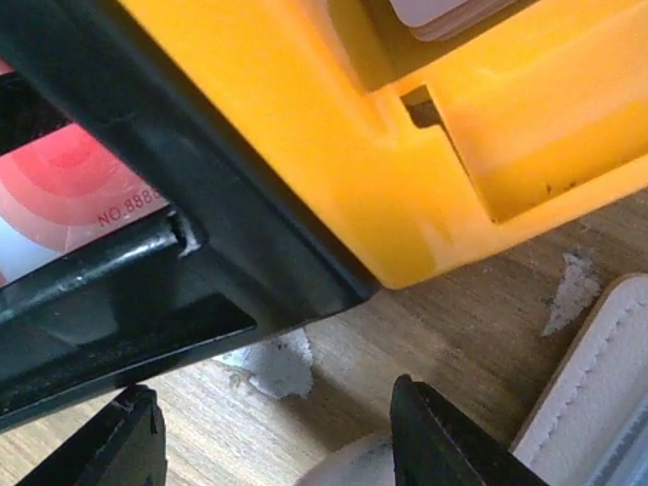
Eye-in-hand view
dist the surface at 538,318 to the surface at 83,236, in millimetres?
90 mm.
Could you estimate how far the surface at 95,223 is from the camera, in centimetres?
11.4 cm.
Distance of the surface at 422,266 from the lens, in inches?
2.6 in.
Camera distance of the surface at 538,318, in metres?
0.098 m.
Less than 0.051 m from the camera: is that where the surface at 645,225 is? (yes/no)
No.
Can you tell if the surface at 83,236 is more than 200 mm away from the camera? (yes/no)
No.
